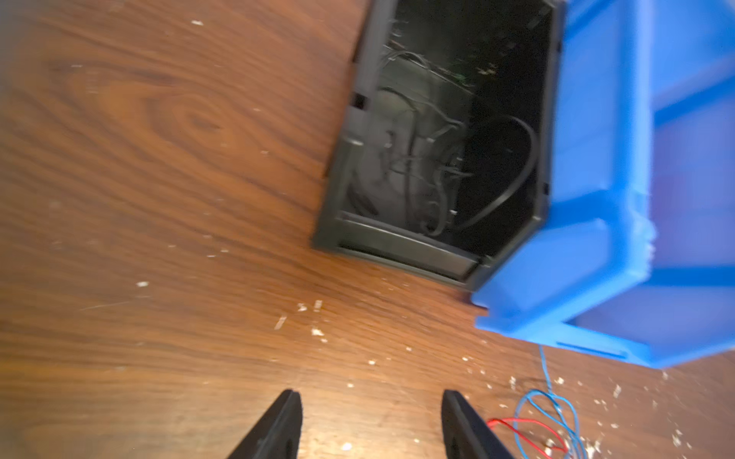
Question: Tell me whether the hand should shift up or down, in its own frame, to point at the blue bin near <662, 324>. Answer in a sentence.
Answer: For pointing at the blue bin near <662, 324>, the required vertical shift in gripper coordinates is down.

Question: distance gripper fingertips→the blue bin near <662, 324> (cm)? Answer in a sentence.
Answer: It's 24.3 cm.

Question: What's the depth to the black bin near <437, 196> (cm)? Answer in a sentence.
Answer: The black bin near <437, 196> sits about 21.3 cm away.

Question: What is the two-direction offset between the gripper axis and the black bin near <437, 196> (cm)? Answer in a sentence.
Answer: Slide 5.8 cm to the right and 2.8 cm up.

